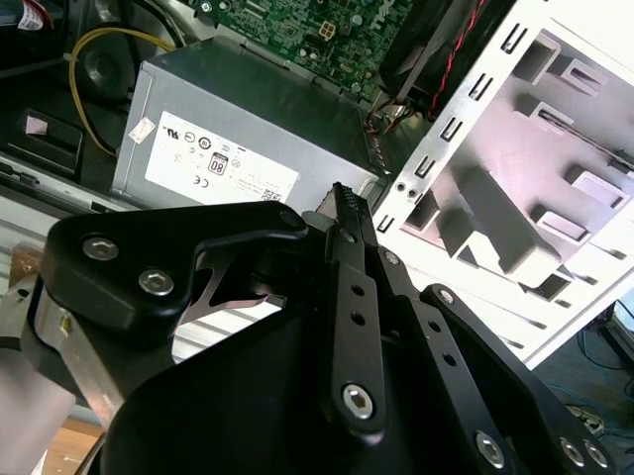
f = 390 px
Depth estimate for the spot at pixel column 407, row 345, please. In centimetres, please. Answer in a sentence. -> The spot at pixel column 407, row 345 is at a depth of 9 centimetres.
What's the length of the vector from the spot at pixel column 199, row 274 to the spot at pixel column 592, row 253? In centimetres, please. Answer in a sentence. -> Measured in 3D, the distance from the spot at pixel column 199, row 274 to the spot at pixel column 592, row 253 is 46 centimetres.
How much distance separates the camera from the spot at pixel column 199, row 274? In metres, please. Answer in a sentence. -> Measured from the camera, the spot at pixel column 199, row 274 is 0.10 metres away.
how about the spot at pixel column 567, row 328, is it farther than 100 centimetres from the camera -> nope
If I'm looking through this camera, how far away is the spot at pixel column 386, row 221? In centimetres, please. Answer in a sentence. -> The spot at pixel column 386, row 221 has a depth from the camera of 21 centimetres.
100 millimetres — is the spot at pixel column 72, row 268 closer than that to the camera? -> yep
